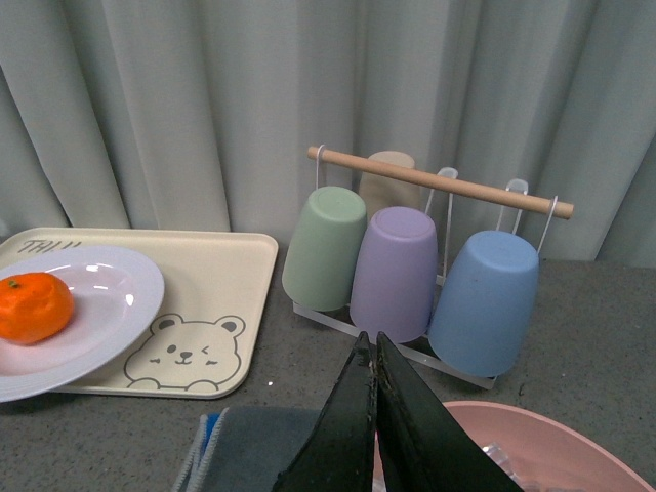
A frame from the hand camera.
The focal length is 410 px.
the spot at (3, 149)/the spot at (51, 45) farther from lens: the spot at (3, 149)
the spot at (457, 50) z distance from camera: 17.9 in
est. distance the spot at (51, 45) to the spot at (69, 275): 10.3 in
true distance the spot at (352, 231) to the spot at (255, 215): 10.2 in
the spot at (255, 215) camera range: 22.9 in
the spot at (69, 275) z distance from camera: 19.7 in
